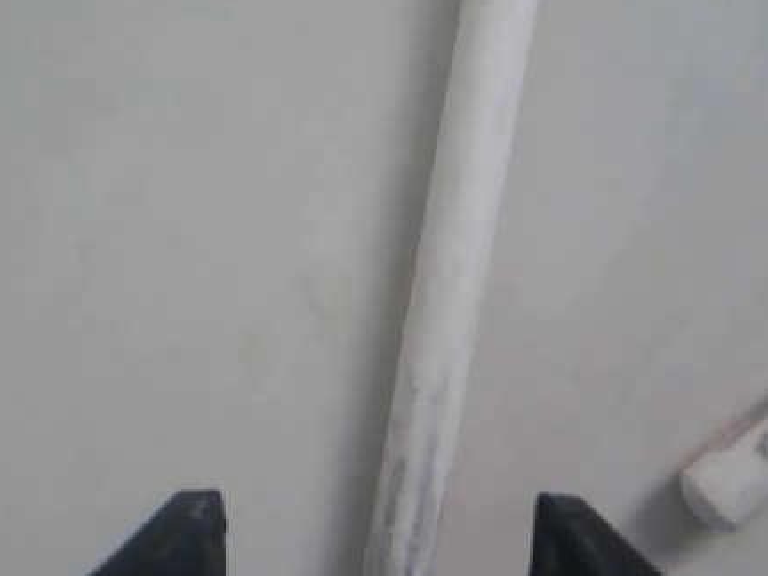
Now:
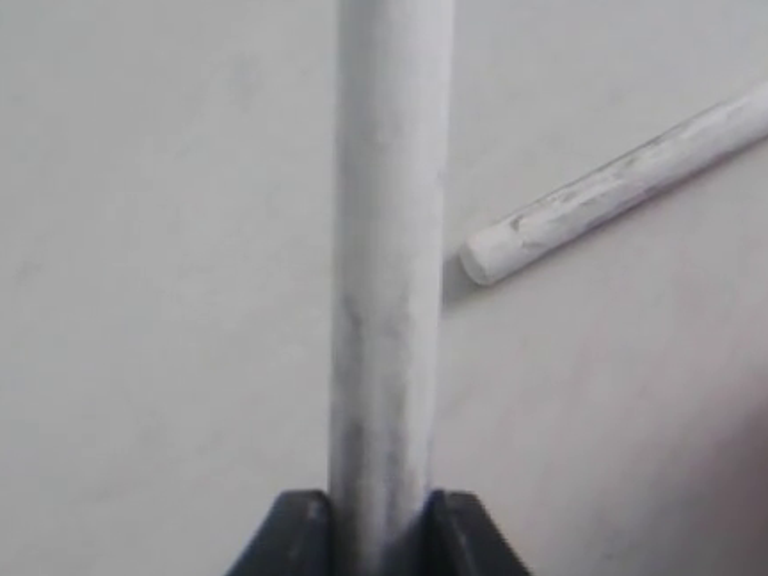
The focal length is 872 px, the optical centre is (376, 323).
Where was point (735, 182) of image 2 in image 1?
out of view
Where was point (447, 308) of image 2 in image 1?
[673, 560]
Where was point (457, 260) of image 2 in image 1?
[674, 491]
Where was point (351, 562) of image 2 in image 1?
moved
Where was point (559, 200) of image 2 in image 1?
out of view
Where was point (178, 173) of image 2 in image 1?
[262, 453]
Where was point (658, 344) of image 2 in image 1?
out of view
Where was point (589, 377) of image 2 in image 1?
out of view
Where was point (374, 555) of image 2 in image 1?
moved
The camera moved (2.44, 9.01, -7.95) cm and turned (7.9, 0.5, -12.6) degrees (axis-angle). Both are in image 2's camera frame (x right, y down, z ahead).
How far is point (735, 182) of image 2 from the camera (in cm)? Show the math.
Match in image 1: out of view, so can't triangulate
Estimated depth ≈ 25.4 cm
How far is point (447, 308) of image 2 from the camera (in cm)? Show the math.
Match in image 1: (673, 560)
Lens distortion: small
Without the rotation = (673, 560) rotated by (-7.9, -0.5, 12.6) degrees = (605, 756)
Disparity in y = 756 − 308 = 448 px
Pixels from centre = 756 − 323 = 433 px
Depth = (focal length × move down − pixels from centre × move ahead) ÷ disparity = (872 × 9.01 − 433 × (-7.95)) ÷ 448 = (7856.72 − (-3442.35)) ÷ 448 = 11299.07 ÷ 448 = 25.2 cm
